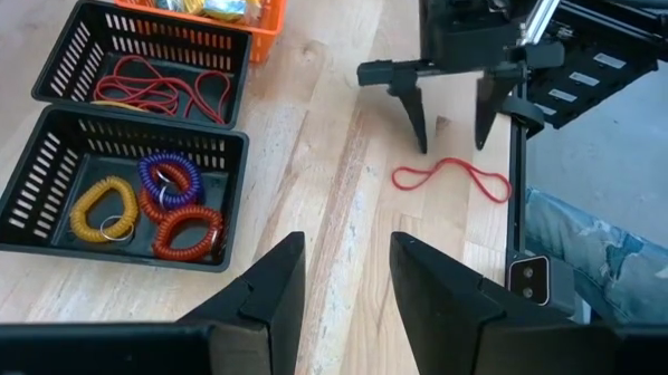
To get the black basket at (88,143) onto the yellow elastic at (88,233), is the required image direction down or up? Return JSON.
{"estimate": "down"}
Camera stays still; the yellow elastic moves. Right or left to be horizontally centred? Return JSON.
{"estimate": "right"}
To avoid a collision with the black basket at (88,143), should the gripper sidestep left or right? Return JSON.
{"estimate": "right"}
